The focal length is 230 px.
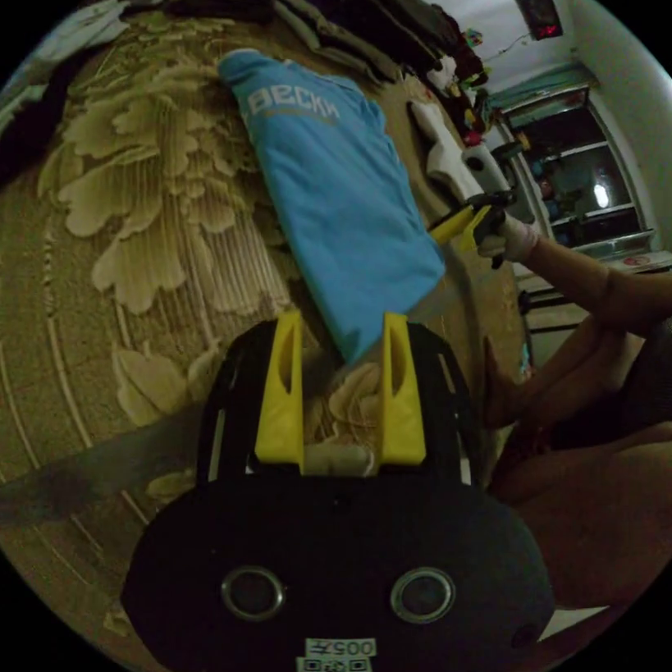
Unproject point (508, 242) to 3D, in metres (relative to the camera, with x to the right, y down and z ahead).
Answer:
(0.300, -0.161, 0.313)

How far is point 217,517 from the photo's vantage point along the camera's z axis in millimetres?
43

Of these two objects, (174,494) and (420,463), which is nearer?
(420,463)

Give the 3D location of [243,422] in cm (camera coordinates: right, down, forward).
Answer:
(-3.1, 2.9, 7.2)

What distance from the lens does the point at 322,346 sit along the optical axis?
0.652 ft

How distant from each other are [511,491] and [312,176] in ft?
1.86

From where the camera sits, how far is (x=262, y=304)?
0.17m

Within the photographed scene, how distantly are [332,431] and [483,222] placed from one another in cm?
31.9

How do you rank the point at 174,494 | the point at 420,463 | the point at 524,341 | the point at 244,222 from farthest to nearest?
the point at 524,341 > the point at 244,222 > the point at 174,494 > the point at 420,463

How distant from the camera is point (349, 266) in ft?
0.63

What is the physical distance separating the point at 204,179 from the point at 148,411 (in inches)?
6.93

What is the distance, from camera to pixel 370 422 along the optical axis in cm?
22.7

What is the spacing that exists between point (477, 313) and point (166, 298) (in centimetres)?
59.1

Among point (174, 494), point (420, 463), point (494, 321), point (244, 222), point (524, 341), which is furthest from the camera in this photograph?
point (524, 341)

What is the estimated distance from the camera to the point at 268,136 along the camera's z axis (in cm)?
14.0

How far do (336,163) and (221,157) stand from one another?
4.19 inches

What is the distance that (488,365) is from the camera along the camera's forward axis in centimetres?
51.4

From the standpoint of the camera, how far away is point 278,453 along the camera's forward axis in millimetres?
64

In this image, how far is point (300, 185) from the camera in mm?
162

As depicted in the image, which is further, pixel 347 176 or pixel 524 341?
pixel 524 341

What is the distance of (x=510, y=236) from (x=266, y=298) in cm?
40.1

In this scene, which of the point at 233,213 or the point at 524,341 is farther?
the point at 524,341

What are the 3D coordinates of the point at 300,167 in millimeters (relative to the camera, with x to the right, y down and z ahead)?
(-30, -139, 160)
